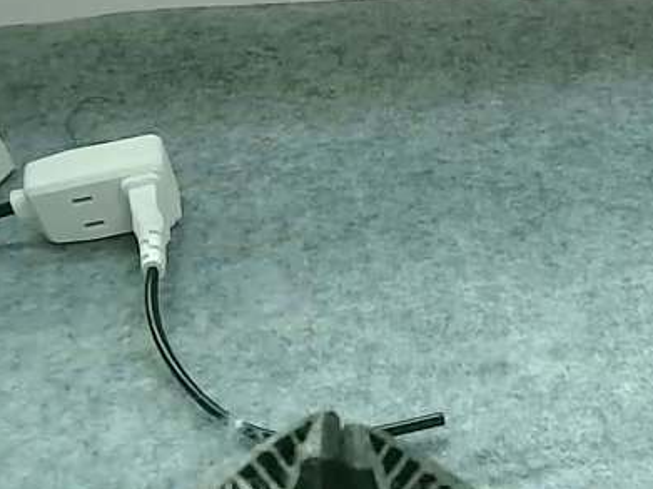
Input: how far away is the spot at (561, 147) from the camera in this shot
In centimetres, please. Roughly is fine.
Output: 31 centimetres
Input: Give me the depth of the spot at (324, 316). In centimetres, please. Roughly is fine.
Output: 25 centimetres
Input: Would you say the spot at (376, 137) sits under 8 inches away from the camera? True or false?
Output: false
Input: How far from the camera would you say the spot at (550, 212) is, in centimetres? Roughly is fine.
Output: 28 centimetres
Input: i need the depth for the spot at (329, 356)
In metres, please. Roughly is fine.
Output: 0.24 metres
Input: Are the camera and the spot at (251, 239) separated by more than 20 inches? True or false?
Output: false
